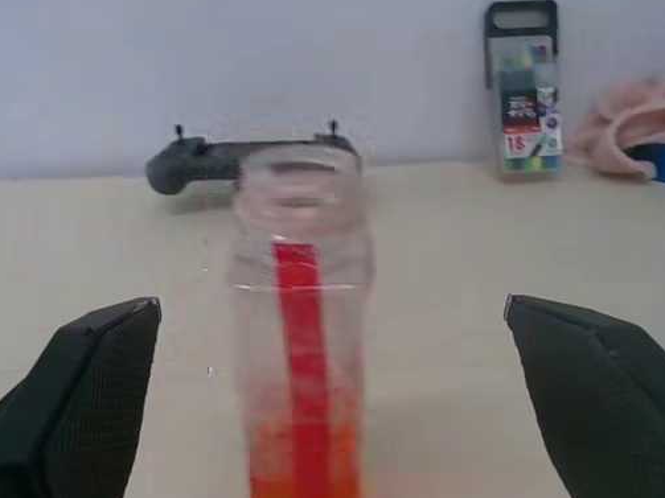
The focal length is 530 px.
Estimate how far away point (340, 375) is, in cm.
15.4
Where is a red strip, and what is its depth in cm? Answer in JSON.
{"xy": [299, 287], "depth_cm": 14.3}
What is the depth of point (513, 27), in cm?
56.8
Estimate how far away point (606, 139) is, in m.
0.54
